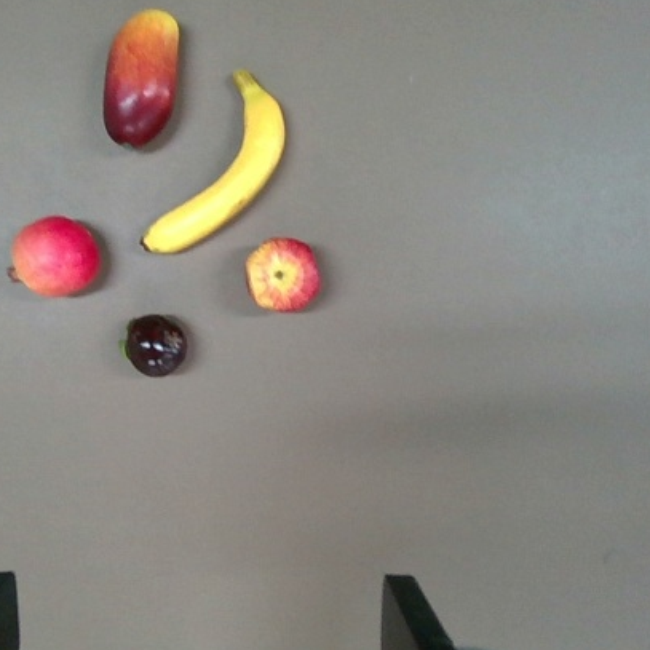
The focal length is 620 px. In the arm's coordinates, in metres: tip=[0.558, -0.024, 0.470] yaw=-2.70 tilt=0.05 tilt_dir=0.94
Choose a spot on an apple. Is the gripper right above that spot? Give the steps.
Apple: at (285, 278)
Going straight down, the gripper lands at: (250, 380)
Gap right in the picture ≈ 0.034 m
Gap up in the picture ≈ 0.100 m
Picture right, in the arm's axes = (cos(yaw), sin(yaw)) = (cos(-2.70), sin(-2.70)) = (-0.904, -0.427)
Picture up, in the arm's axes = (-sin(yaw), cos(yaw)) = (0.427, -0.904)
Move = gap right × picture right + gap up × picture up = 0.034 × (-0.904, -0.427) + 0.100 × (0.427, -0.904) = (0.012, -0.105) m
Target = tip + move = (0.558, -0.024) + (0.012, -0.105) = (0.570, -0.129) m
Length of the move = √(0.012² + (-0.105)²) = 0.106 m
Lined up (within 0.02 m)? 0.106 ≥ 0.02, so no
